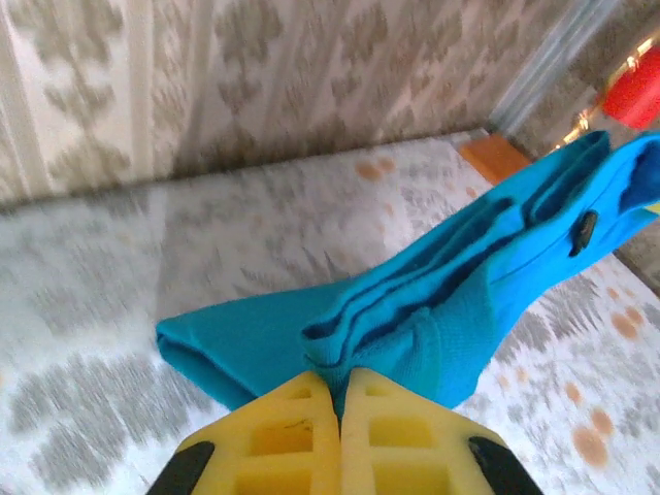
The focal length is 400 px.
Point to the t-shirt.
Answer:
[454,299]

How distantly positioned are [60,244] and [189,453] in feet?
1.17

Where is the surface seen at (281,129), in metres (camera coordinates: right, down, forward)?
(-0.063, -0.142, 0.481)

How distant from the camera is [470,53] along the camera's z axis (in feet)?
1.89

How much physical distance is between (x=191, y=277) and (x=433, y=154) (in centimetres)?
44.4

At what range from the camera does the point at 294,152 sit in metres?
0.53

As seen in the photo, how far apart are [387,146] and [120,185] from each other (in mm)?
375

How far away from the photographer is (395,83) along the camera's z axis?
53.5cm

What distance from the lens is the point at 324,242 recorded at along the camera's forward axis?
45.0cm

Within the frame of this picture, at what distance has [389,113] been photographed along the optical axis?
58.2cm

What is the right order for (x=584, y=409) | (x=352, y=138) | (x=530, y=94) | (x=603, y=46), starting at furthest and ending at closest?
(x=530, y=94) → (x=603, y=46) → (x=352, y=138) → (x=584, y=409)

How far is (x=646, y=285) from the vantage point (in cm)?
62.7

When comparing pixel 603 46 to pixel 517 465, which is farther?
pixel 603 46

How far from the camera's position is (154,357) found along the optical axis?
12.38 inches

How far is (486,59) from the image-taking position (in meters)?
0.61

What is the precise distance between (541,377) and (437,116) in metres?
0.43

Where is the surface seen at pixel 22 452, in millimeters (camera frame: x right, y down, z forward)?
(-197, 129, 253)

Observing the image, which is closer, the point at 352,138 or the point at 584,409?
the point at 584,409
